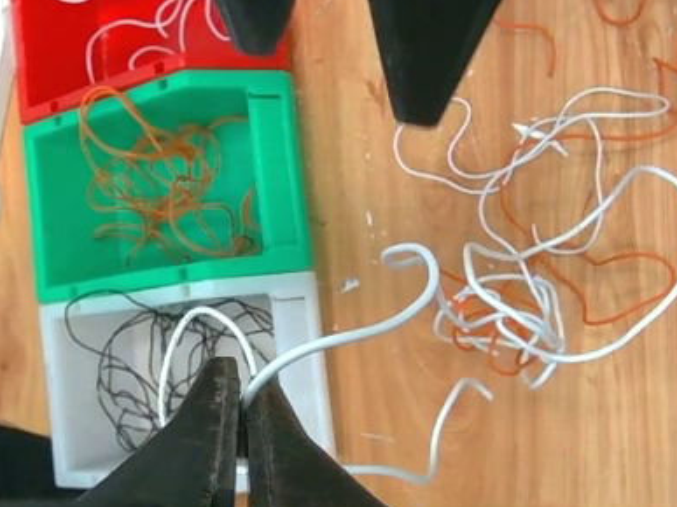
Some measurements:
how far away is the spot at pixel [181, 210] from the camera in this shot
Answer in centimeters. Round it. approximately 52 centimeters
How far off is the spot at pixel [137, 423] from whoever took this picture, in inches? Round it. approximately 21 inches
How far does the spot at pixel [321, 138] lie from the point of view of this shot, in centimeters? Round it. approximately 48 centimeters
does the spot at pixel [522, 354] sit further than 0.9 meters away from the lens no
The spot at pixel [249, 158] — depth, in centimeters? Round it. approximately 50 centimeters
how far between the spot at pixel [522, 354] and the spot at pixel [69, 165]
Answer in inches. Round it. approximately 12 inches
